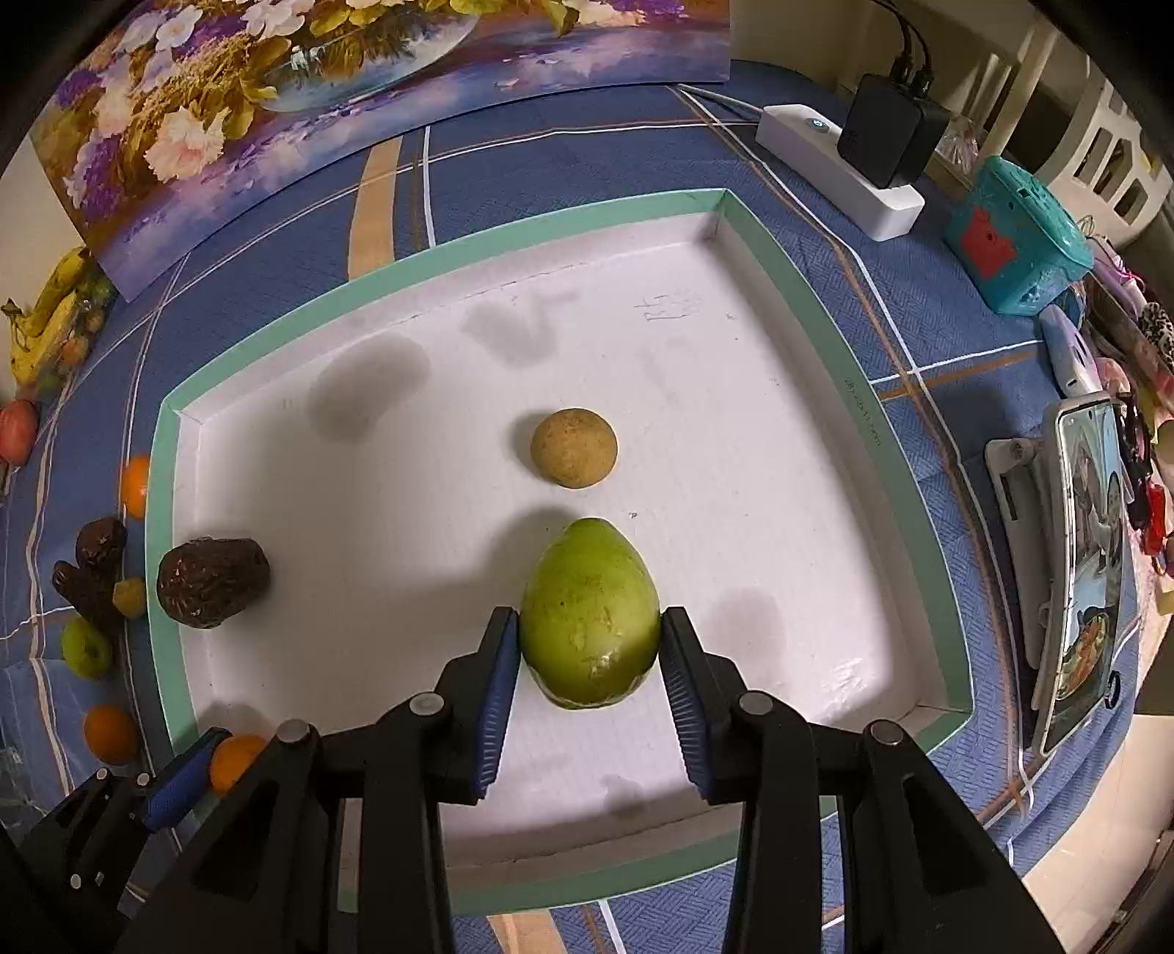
[request] Toward which side of the frame must the power strip be moved to get to the small tan round fruit seen at (574, 448)? Say left or right.
[reply] Left.
[request] Is the small tan round fruit seen at (574, 448) less wide than 5.2 centimetres?
[reply] Yes.
[request] Relative to the green pear-shaped fruit seen at (591, 587), which way is the power strip in the photo: right or left?
[reply] Right.
